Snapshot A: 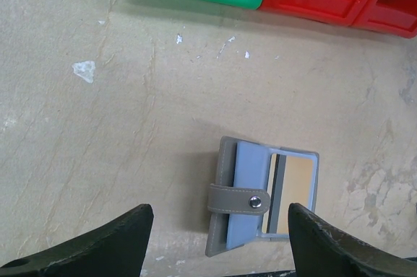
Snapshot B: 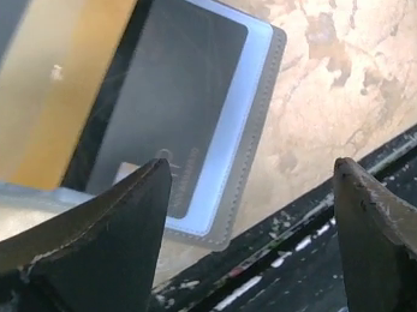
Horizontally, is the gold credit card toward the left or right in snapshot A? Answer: Right
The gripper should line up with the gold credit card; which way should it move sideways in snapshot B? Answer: Left
